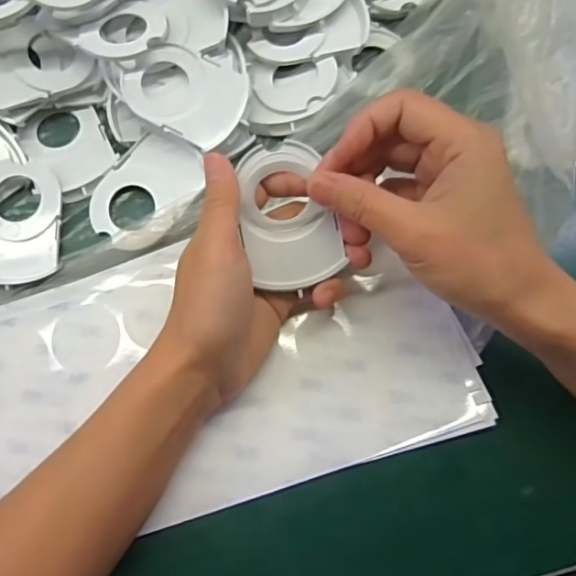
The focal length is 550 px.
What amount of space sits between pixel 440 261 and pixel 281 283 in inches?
3.30

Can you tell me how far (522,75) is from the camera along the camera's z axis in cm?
31.2

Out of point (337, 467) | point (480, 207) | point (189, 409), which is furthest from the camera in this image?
point (337, 467)

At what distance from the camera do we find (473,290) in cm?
25.6

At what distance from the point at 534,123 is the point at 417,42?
0.09 metres

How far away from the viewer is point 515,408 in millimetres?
317

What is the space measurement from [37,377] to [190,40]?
22.5 centimetres

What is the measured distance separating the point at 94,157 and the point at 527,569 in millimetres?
340

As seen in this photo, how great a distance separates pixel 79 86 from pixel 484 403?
1.028 feet

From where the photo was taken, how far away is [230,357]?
27.3 cm

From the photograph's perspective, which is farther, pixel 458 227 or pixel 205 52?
pixel 205 52

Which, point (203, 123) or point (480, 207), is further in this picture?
point (203, 123)

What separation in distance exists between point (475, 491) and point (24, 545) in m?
0.23

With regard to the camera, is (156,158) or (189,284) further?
(156,158)

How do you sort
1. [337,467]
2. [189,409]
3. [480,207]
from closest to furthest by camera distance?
[480,207] → [189,409] → [337,467]

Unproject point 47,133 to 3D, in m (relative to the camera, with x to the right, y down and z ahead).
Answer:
(-0.161, -0.104, 0.356)

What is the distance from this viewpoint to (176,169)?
343mm

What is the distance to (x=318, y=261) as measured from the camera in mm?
299

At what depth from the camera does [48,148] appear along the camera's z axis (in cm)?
35.2

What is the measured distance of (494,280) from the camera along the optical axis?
251 mm

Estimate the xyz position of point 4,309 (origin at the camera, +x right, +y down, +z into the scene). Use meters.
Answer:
(-0.169, 0.013, 0.316)

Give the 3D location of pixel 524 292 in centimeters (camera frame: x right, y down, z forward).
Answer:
(10.2, 0.2, 25.0)

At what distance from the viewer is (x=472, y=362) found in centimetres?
32.0
